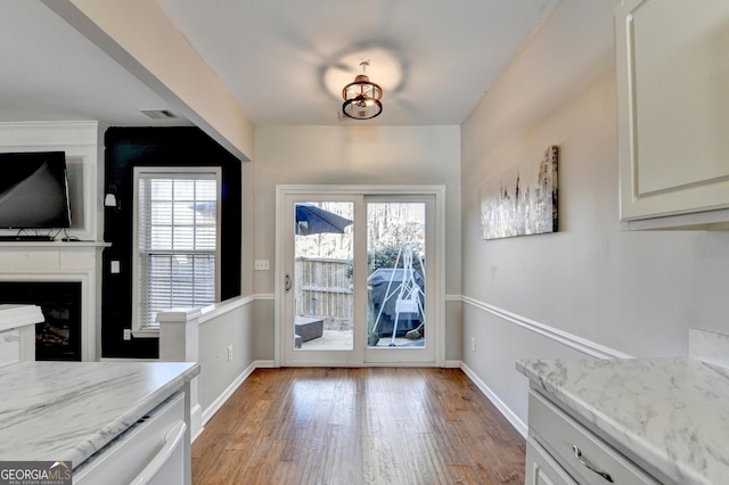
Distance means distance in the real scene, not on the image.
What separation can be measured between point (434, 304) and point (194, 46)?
311 cm

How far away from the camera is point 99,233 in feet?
11.7

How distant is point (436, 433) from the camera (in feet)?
7.75

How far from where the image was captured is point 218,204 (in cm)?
367

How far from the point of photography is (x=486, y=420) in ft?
8.32

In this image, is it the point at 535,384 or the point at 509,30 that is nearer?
the point at 535,384

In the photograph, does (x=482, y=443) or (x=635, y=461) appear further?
(x=482, y=443)

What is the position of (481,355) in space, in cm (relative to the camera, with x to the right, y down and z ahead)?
(107, 104, 312)

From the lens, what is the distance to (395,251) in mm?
3756

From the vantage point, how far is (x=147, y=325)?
12.0 ft

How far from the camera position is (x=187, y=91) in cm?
220

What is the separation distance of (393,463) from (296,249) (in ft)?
7.56

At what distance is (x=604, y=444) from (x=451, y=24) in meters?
2.21

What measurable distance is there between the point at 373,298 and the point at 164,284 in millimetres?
2270

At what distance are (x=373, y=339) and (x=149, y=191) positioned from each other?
115 inches

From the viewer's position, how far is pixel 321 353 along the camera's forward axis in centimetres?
372

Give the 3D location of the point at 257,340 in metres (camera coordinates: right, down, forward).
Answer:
(-1.16, 1.07, 3.70)

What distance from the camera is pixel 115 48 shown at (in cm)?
155

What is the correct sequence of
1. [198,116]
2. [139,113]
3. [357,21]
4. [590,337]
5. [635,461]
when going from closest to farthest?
[635,461]
[590,337]
[357,21]
[198,116]
[139,113]

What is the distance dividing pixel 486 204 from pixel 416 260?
108 cm

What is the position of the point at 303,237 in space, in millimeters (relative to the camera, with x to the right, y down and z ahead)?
(-671, -56, 3756)

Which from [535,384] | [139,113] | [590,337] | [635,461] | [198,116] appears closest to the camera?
[635,461]

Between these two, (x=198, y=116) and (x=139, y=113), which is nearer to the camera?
(x=198, y=116)
